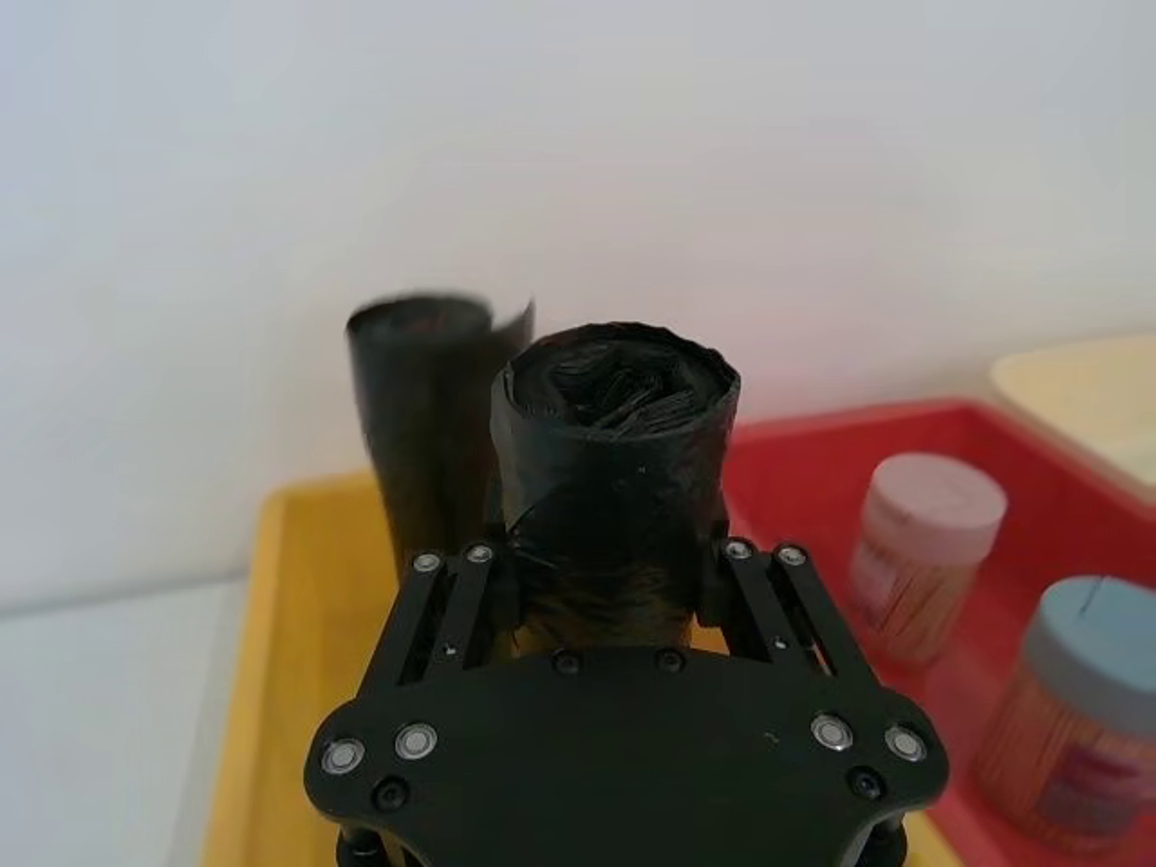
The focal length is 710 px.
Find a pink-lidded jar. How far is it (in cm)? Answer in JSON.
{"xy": [932, 510], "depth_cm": 28.2}
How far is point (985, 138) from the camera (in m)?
0.361
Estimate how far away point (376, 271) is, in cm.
30.4
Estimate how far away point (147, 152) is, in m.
0.257
